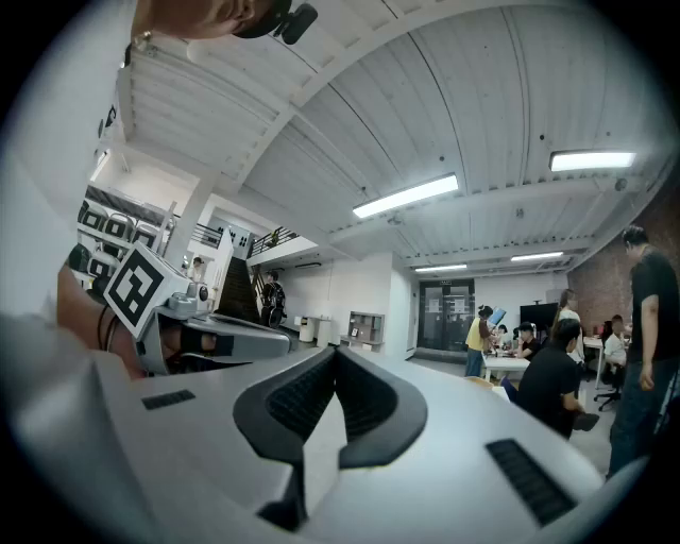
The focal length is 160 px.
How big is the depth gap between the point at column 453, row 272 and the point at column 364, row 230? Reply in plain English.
Along the optical axis, the point at column 453, row 272 is offset behind the point at column 364, row 230 by 1.70 meters.
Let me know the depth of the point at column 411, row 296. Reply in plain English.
From the viewpoint of this photo, the point at column 411, row 296 is 5.01 meters away.
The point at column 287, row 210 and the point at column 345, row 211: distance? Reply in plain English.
The point at column 345, row 211 lies at a distance from the point at column 287, row 210 of about 1.12 meters.
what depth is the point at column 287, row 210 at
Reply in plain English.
From the look of it, the point at column 287, row 210 is 2.86 meters from the camera.
